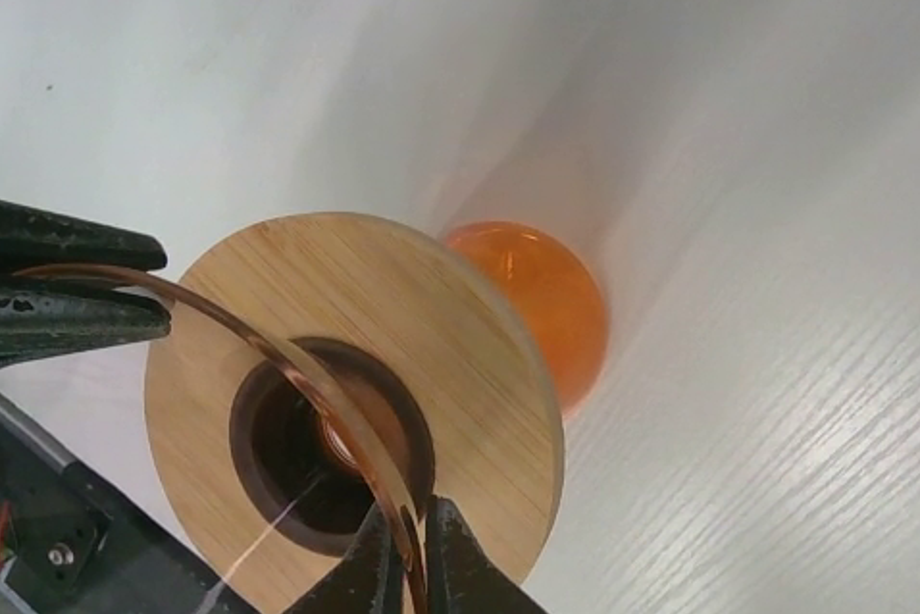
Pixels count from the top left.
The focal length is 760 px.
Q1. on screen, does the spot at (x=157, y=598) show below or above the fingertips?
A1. Below.

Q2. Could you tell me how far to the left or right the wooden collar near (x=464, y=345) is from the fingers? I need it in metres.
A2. Right: 0.013 metres.

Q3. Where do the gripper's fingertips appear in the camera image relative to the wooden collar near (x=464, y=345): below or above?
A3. Below.

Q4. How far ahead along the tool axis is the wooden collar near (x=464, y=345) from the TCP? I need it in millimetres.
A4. About 45 millimetres.

